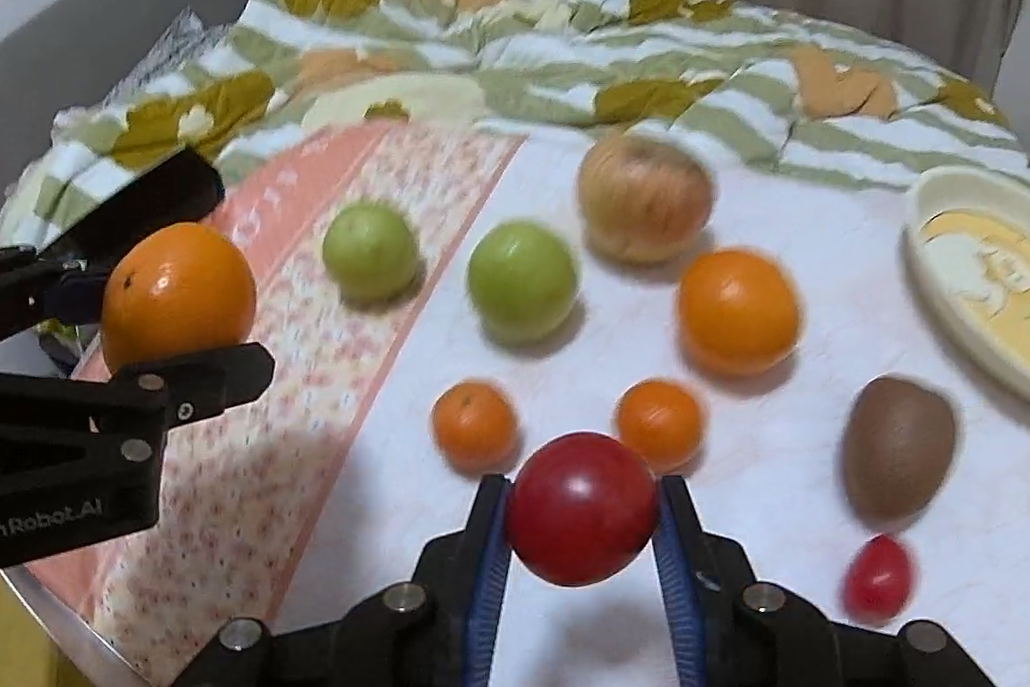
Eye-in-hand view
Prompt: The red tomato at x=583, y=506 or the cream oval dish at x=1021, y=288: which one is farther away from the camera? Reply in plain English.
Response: The cream oval dish sits farther back.

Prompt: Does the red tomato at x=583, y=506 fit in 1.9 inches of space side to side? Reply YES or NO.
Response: YES

